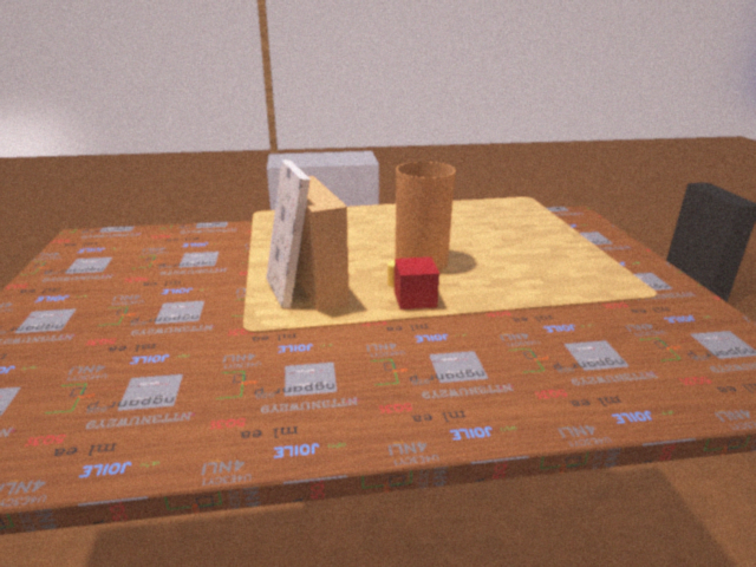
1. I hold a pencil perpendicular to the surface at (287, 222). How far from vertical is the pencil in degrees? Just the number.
78
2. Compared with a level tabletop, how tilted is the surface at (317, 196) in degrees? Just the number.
0
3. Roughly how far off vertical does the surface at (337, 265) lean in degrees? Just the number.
0
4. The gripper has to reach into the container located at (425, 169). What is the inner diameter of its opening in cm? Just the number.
7.9
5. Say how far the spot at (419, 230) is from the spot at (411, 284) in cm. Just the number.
10.7
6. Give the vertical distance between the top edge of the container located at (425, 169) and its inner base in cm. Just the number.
13.6
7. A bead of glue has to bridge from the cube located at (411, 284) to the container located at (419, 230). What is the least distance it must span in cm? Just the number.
4.8
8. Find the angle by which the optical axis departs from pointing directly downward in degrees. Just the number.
62
